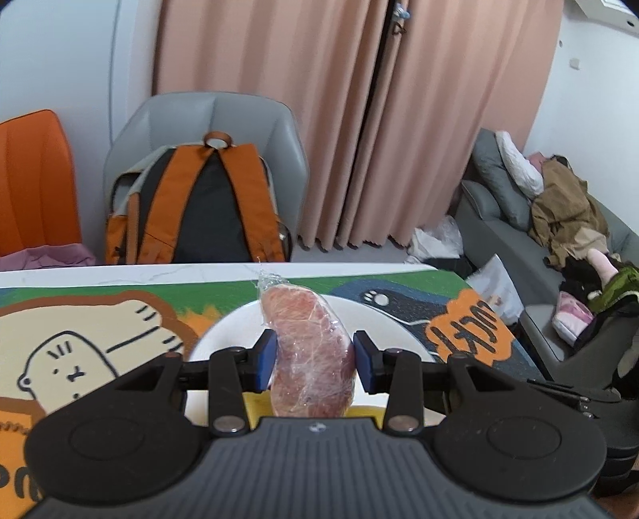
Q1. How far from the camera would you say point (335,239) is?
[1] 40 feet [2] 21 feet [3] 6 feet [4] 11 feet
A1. 3

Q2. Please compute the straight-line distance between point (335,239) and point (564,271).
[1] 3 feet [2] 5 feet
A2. 2

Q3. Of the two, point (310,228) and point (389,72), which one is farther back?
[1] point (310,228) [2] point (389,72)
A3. 1

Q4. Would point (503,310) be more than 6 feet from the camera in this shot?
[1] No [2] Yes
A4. 1

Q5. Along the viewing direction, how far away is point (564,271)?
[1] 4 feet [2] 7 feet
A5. 1

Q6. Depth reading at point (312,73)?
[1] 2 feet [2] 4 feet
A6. 2

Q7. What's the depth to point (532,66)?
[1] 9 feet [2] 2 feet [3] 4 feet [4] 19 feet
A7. 3

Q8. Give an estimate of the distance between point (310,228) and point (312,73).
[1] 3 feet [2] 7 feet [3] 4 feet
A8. 1

